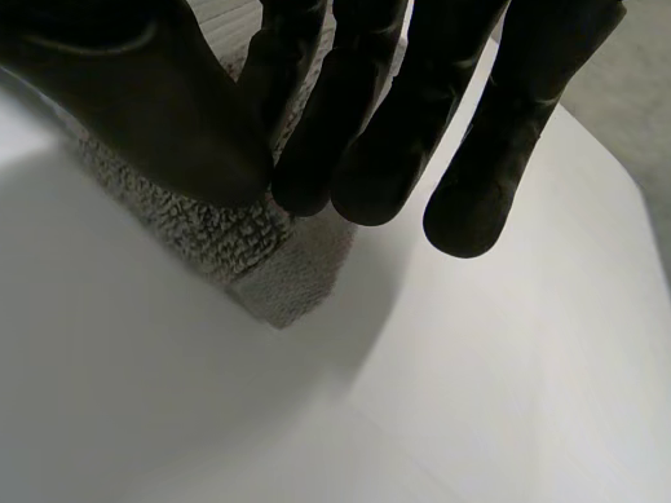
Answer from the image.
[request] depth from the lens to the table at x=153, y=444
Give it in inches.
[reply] 3.8 inches from the camera.
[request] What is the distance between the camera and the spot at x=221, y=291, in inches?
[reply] Around 5.0 inches.
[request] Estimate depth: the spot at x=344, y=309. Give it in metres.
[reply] Roughly 0.153 metres from the viewpoint.
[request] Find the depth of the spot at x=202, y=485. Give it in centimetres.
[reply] Approximately 10.0 centimetres.
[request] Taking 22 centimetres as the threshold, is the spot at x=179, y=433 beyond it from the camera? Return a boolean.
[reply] False
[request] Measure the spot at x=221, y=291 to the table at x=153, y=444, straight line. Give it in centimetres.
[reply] Looks like 4.2 centimetres.
